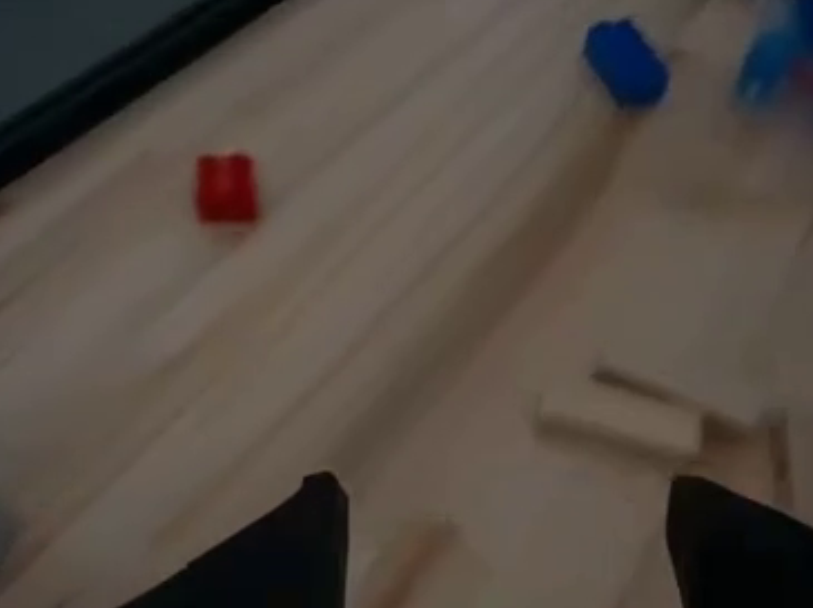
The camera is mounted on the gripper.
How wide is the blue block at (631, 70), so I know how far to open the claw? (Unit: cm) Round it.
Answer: 4
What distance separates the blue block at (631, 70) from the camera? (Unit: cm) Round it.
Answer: 47
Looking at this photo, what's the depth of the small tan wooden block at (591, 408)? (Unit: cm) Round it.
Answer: 33
